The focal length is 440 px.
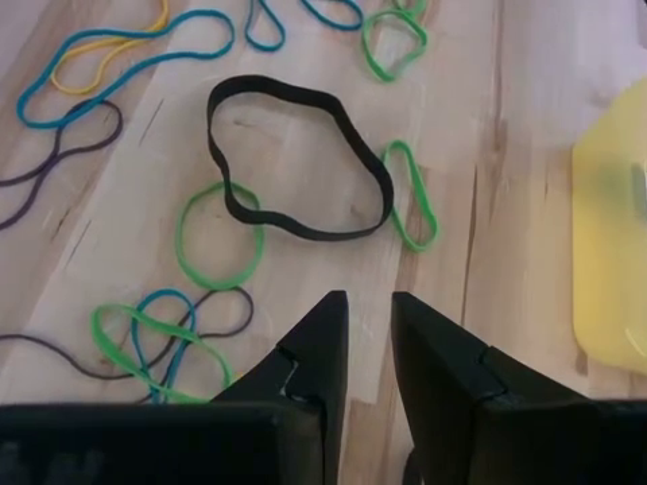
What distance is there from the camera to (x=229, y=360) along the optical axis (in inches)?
8.89

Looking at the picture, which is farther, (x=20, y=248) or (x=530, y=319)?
(x=530, y=319)

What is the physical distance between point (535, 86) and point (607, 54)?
98mm

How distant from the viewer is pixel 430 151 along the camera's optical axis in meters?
0.300

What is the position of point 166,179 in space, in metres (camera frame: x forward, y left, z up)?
(0.254, 0.089, 0.036)

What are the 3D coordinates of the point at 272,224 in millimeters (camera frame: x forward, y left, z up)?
(252, 29, 10)

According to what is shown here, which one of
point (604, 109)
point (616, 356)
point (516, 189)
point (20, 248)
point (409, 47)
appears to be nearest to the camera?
point (20, 248)

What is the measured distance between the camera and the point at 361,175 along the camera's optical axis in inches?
11.09

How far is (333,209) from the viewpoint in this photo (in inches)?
10.58

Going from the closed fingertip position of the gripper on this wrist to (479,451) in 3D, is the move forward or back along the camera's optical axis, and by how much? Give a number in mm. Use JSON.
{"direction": "back", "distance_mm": 47}

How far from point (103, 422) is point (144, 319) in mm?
204

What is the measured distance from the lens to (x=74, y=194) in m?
0.240

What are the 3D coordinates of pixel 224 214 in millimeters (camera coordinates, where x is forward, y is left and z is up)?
(253, 56, 16)

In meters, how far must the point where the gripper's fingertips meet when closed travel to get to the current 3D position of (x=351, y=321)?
0.140

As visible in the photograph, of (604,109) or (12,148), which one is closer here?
(12,148)

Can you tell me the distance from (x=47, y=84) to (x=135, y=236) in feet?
0.358

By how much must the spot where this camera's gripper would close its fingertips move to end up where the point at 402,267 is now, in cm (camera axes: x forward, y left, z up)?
(15.5, -3.3, 0.3)

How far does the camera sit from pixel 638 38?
39.7 cm

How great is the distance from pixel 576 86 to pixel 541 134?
6.9 centimetres

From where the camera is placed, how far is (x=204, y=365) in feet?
0.729

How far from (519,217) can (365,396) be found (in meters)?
0.162

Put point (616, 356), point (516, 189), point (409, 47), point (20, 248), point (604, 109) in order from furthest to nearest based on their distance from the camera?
point (604, 109) → point (409, 47) → point (516, 189) → point (616, 356) → point (20, 248)

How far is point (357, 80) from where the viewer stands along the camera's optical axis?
30.9cm

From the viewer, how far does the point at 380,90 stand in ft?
1.016

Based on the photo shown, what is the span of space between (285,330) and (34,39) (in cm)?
23.0

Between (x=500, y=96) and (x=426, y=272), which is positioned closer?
(x=426, y=272)

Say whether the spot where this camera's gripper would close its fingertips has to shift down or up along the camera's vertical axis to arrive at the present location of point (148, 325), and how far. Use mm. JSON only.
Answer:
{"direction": "down", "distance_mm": 24}
